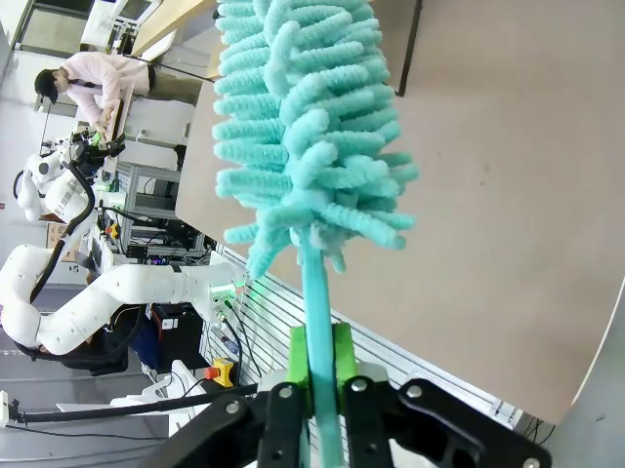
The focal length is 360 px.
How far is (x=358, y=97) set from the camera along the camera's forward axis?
11.1cm

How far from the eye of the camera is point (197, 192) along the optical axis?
1.031 meters

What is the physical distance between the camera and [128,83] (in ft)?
5.833

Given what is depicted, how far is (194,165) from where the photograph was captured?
106.1 cm

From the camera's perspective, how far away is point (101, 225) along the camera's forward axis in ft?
7.312

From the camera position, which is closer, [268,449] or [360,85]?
[268,449]

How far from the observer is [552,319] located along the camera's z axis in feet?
1.175

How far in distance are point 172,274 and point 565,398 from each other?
91.7 centimetres

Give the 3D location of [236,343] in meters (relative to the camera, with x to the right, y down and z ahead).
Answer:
(-0.208, 0.298, 1.029)

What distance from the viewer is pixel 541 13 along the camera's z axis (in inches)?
13.61

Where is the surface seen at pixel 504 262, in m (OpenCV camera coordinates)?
(0.261, 0.024, 0.420)

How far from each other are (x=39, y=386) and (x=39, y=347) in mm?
3377

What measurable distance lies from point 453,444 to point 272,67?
4.93 inches

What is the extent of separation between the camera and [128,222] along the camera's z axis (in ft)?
6.585

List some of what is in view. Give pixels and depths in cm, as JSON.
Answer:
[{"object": "teal fluffy duster", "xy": [304, 127], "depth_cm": 10.5}]

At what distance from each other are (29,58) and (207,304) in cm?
518.7

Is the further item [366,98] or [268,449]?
[366,98]

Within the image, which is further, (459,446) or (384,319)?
(384,319)
